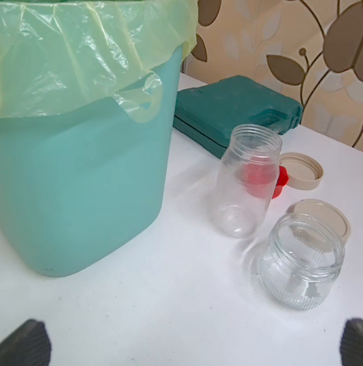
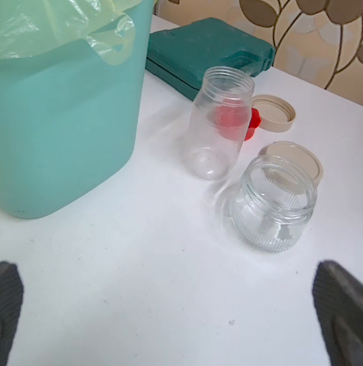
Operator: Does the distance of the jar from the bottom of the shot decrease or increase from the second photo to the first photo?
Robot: decrease
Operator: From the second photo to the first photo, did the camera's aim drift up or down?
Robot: up
